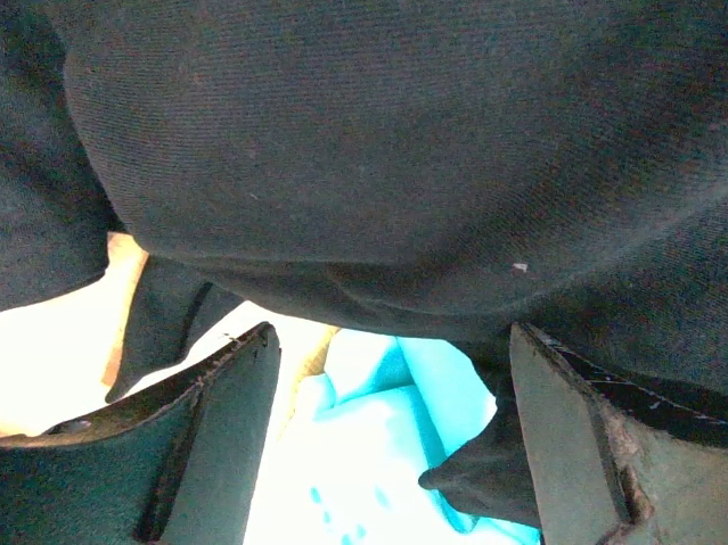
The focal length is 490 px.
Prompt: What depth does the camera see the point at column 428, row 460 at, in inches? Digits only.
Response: 8.5

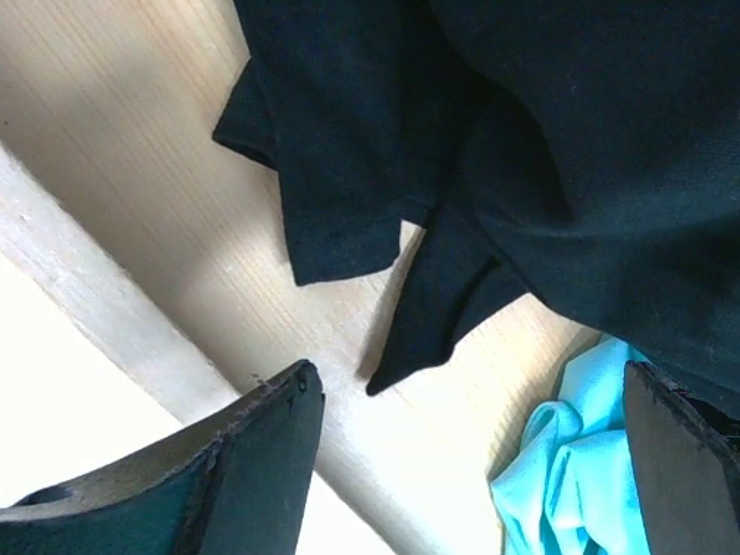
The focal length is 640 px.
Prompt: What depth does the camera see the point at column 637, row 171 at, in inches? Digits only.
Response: 5.2

